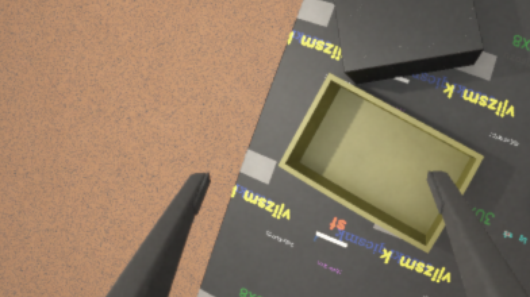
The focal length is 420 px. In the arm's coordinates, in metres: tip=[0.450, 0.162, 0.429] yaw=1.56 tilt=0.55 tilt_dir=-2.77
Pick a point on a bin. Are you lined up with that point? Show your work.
Bin: at (376, 161)
Spot straight below the gripper: (387, 156)
Gap right in the image ≈ -0.013 m
Gap up in the image ≈ -0.005 m
Image right, in the arm's axes = (cos(yaw), sin(yaw)) = (cos(1.56), sin(1.56)) = (0.011, 1.000)
Image up, in the arm's axes = (-sin(yaw), cos(yaw)) = (-1.000, 0.011)
Move = gap right · image right + gap up · image up = -0.013 · (0.011, 1.000) + (-0.005) · (-1.000, 0.011) = (0.005, -0.013) m
Goal = tip + move = (0.450, 0.162) + (0.005, -0.013) = (0.455, 0.149) m
Length of the move = √(0.005² + (-0.013)²) = 0.014 m
Lined up (within 0.02 m)? 0.014 < 0.02, so yes
